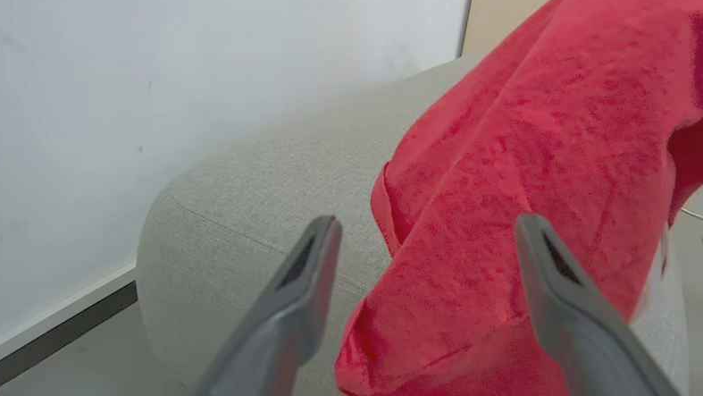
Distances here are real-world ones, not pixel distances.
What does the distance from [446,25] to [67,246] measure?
1.23m

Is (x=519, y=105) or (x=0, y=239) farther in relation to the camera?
(x=0, y=239)

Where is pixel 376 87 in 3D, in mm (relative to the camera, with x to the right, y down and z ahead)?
(72, -307, 1207)

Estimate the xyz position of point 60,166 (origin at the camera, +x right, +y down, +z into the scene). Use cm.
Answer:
(-37.3, -4.1, 61.4)

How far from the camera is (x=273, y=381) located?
0.243 ft

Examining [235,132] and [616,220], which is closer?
[616,220]

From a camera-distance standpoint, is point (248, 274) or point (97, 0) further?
point (97, 0)

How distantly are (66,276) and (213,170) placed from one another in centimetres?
34.3

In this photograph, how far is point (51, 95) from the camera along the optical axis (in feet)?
1.88

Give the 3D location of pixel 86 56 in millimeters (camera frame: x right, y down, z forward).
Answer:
(-332, -179, 592)

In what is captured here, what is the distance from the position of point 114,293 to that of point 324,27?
63.5 cm

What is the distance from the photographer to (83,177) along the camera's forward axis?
64.5cm

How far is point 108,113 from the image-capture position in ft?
2.10

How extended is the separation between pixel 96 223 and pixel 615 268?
71.4cm

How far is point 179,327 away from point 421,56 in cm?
112.4

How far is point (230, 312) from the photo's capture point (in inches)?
16.84

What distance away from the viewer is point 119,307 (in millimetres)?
763

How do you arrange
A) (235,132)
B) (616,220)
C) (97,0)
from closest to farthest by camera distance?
(616,220) < (97,0) < (235,132)

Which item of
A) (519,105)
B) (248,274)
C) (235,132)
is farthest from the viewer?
(235,132)

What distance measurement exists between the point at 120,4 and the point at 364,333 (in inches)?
23.69

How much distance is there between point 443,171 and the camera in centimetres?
21.0

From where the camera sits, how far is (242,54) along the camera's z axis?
797 mm

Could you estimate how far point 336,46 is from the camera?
99.6 cm
